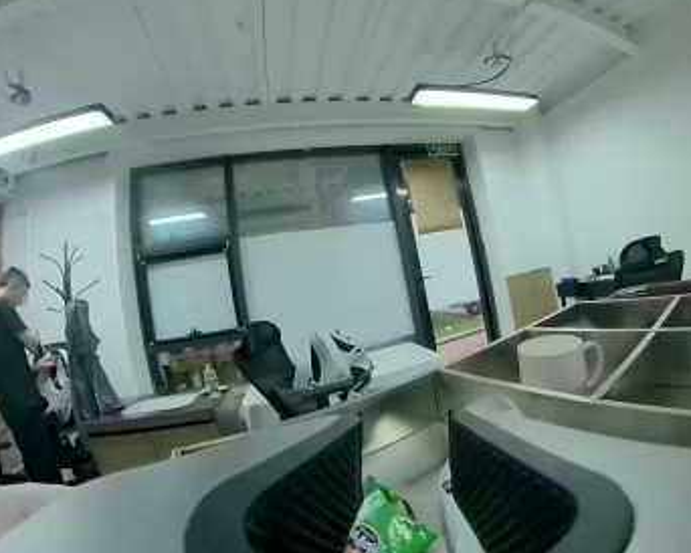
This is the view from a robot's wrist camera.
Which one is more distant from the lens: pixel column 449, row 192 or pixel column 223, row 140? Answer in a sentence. It would be pixel column 449, row 192.
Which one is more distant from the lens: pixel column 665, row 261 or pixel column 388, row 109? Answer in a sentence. It would be pixel column 388, row 109.
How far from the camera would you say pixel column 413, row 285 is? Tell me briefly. Estimated at 3.26 meters.
